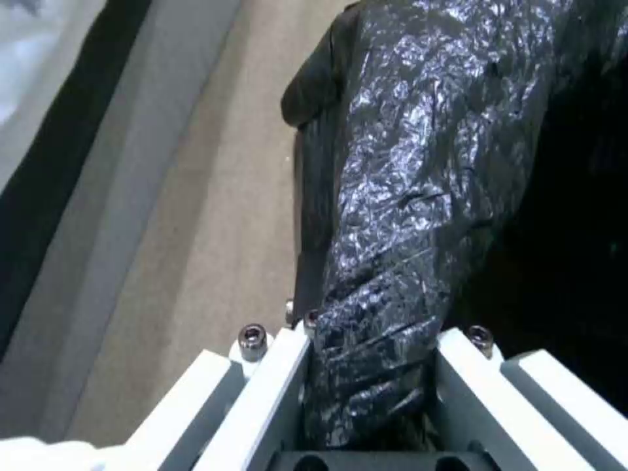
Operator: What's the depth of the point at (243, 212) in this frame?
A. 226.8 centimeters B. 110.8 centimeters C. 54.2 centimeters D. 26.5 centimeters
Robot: C
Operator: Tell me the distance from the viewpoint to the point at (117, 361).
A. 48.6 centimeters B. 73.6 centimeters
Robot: A
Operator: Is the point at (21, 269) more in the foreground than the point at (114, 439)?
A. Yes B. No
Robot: A
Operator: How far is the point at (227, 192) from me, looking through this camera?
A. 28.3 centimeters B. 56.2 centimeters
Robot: B
